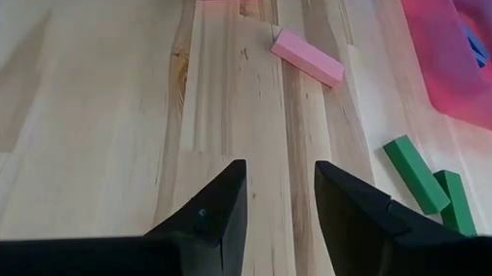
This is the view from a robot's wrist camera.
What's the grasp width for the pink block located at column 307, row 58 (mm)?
around 26mm
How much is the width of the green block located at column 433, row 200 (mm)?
around 25mm
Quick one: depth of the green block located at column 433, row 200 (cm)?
around 28.4cm
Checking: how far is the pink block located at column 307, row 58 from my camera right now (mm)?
around 304mm
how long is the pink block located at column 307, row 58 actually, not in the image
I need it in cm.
around 7.3cm
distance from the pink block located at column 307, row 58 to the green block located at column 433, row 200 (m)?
around 0.173m
